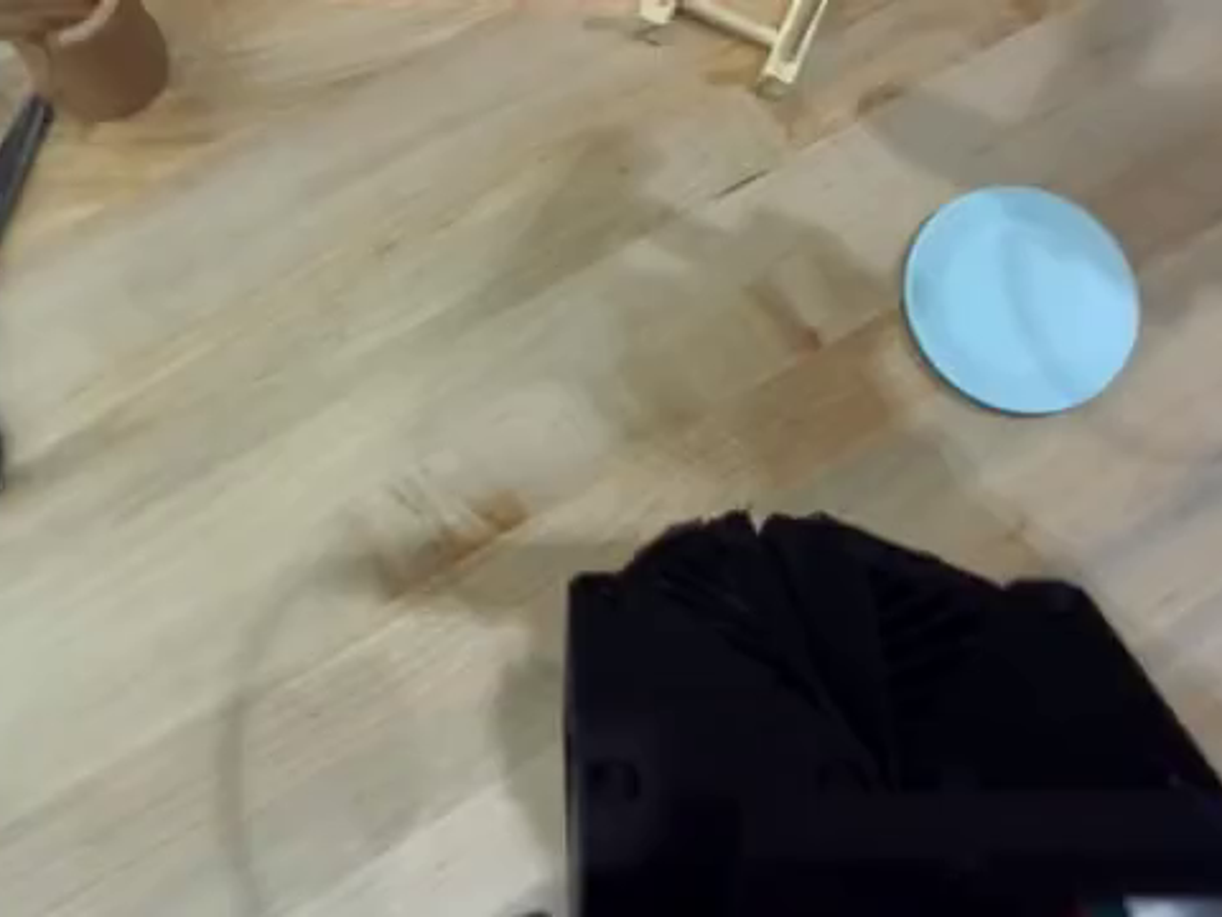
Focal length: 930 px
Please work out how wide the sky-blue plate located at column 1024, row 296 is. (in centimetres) 11.7
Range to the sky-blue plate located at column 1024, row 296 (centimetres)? 45.0
